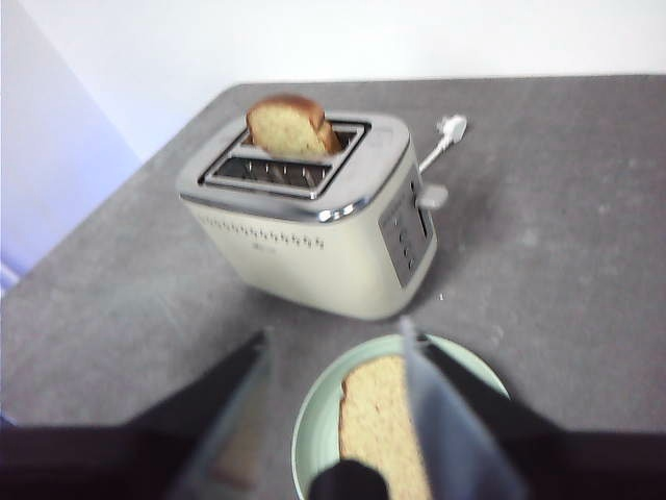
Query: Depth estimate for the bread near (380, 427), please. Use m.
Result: Around 0.426 metres.
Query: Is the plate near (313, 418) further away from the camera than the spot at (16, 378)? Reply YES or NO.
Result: NO
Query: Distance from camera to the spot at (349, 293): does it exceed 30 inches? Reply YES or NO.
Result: NO
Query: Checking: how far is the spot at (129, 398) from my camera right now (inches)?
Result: Roughly 22.3 inches from the viewpoint.
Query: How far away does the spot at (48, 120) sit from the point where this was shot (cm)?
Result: 136.4 centimetres, roughly.
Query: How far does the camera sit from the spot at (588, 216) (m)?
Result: It's roughly 0.533 metres from the lens.
